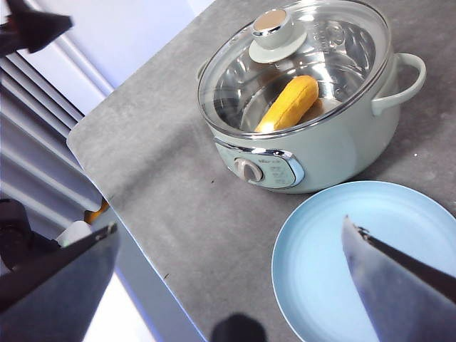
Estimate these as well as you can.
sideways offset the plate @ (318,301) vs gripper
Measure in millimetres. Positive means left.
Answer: -15
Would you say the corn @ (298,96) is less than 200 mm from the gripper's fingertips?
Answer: No
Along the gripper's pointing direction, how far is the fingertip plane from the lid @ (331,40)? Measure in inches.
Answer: 14.4
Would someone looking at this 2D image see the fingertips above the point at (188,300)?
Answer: Yes
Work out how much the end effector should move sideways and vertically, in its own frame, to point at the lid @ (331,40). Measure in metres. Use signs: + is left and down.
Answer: (-0.137, -0.077)
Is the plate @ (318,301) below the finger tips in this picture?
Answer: Yes
